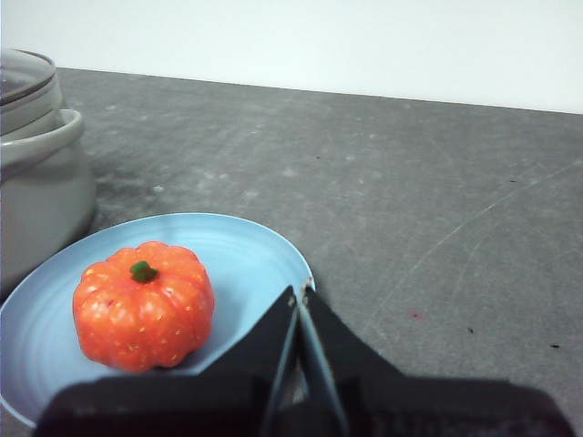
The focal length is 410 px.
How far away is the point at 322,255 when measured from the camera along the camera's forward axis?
349mm

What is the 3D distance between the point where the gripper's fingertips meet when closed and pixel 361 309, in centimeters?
17.4

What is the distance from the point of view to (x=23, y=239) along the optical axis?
0.276m

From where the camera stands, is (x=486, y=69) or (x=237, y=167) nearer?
(x=237, y=167)

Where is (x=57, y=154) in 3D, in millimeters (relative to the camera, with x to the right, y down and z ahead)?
(-168, -44, 288)

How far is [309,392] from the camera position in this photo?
0.336 ft

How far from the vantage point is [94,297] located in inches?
8.86

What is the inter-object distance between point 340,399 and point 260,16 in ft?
2.494

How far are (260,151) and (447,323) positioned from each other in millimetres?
330

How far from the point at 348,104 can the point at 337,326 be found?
0.640 metres

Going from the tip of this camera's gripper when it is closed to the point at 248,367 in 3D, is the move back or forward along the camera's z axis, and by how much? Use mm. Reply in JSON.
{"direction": "back", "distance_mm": 53}

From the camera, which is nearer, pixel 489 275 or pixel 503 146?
pixel 489 275

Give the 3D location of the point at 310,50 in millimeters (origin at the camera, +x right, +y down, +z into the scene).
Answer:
(20, -297, 732)

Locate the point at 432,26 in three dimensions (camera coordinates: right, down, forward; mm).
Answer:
(213, -304, 659)

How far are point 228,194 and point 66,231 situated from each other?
0.535 feet

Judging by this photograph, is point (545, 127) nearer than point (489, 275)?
No

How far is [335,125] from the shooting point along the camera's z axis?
2.003 feet

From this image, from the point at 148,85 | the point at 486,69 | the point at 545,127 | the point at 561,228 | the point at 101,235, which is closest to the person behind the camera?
the point at 101,235

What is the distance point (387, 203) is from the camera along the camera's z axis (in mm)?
422

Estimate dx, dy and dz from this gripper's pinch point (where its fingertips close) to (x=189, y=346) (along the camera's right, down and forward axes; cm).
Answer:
(-6.3, 4.9, 10.5)

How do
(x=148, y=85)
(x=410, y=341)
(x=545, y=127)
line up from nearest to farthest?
(x=410, y=341) → (x=545, y=127) → (x=148, y=85)

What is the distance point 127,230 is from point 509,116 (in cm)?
58.9

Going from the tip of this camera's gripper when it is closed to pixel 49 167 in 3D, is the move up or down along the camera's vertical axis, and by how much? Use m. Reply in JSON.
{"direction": "up", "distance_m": 0.060}

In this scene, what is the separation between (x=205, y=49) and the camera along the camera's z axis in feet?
2.566

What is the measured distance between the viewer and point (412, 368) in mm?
256

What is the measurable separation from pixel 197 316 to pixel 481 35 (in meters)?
0.635

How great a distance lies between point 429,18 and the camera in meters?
0.653
